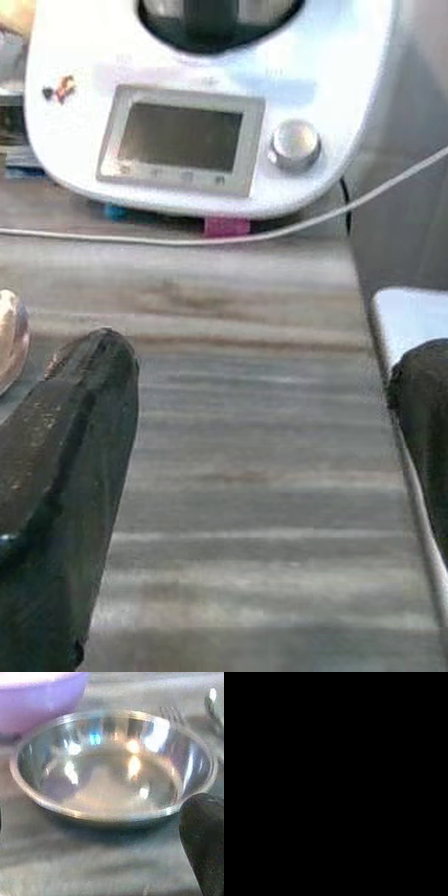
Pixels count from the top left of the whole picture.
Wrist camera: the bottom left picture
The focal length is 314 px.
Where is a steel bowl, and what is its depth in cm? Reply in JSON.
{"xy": [114, 766], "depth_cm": 25.2}
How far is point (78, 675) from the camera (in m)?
0.269
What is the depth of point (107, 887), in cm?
17.2
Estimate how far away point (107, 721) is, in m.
0.269
